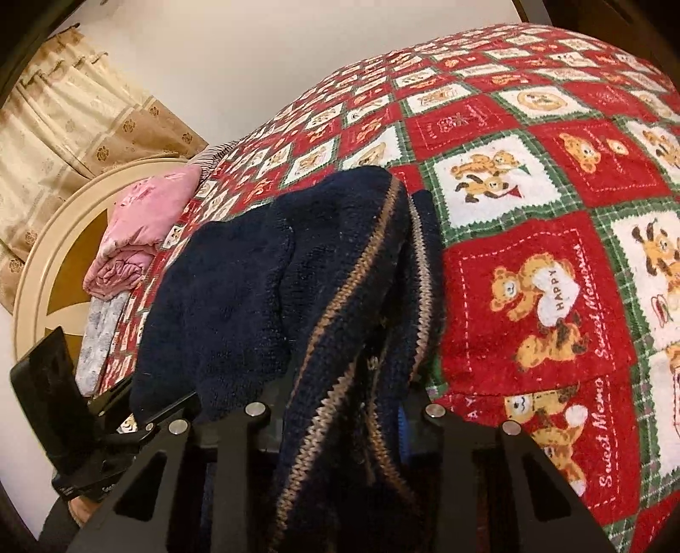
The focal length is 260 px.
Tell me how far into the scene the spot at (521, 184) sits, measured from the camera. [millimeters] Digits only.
118
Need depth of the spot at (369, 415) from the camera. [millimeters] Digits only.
79
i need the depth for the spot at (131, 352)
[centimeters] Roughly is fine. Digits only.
41
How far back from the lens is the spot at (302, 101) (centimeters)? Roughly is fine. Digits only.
76
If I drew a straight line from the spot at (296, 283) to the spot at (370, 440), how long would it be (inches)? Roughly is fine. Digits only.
3
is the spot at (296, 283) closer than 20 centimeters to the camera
Yep
